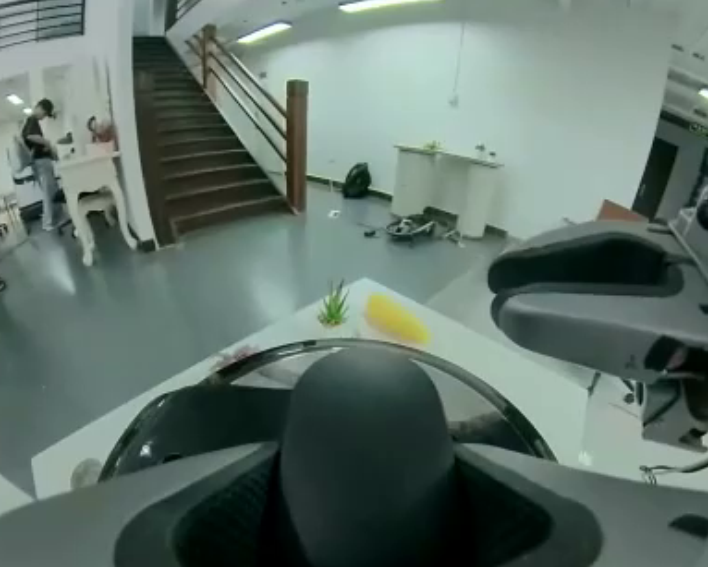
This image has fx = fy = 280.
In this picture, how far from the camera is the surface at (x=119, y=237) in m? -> 2.13
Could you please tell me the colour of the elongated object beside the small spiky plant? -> It is yellow.
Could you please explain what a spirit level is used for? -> A spirit level is used to check whether a surface is perfectly horizontal or vertical.
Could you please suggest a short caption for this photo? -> Robot at a white table near a staircase
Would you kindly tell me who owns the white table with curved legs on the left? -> I'm sorry, but the photo can't show who owns that table.
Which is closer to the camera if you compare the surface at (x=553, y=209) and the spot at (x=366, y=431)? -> spot at (x=366, y=431)
